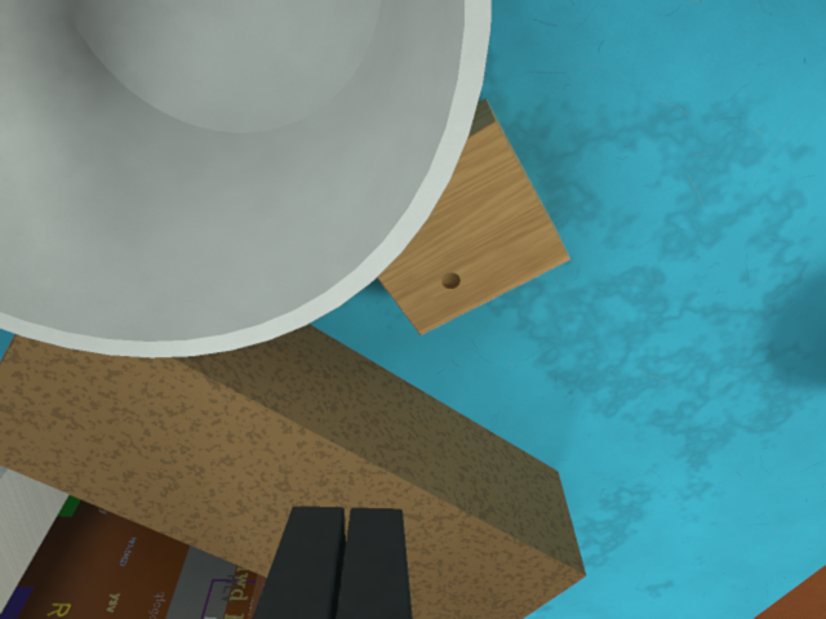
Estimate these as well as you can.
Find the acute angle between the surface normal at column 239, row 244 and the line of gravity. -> approx. 81°
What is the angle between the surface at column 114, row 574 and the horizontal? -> approx. 90°
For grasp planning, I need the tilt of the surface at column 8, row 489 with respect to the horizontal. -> approx. 90°
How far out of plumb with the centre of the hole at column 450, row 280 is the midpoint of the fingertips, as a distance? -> approx. 1.3 inches
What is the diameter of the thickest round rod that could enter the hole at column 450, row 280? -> approx. 0.3 inches
